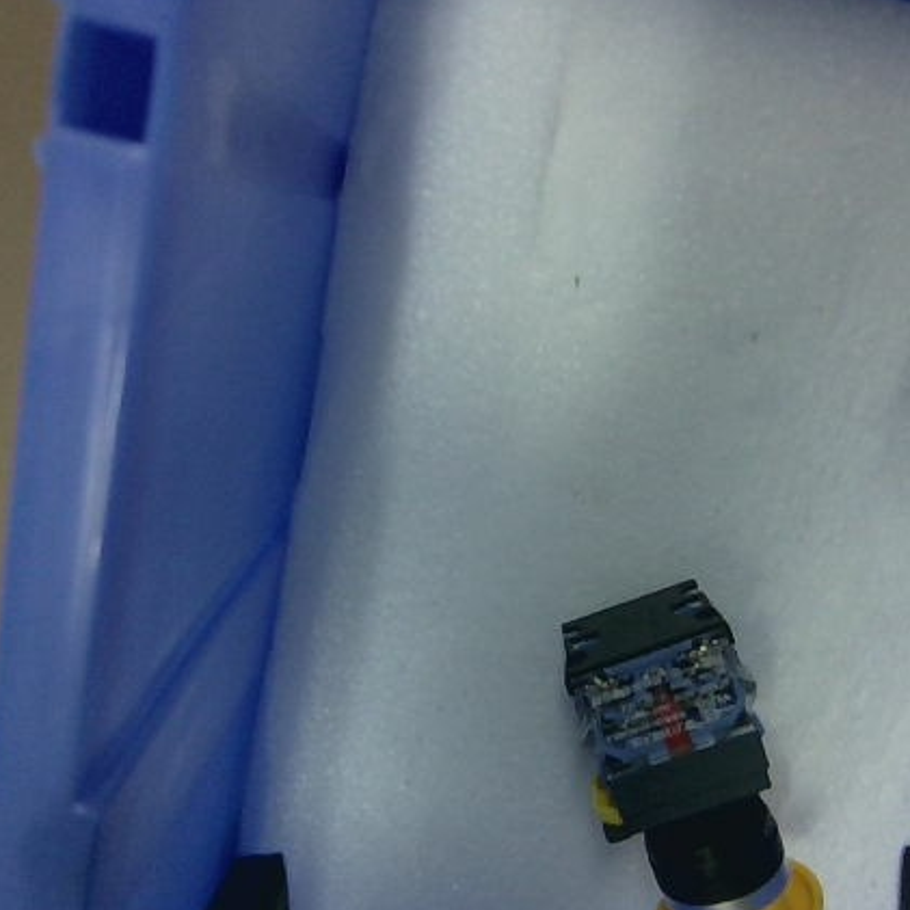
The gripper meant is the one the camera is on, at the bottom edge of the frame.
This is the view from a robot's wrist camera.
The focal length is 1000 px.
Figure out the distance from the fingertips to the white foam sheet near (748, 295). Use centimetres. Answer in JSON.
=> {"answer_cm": 12.3}
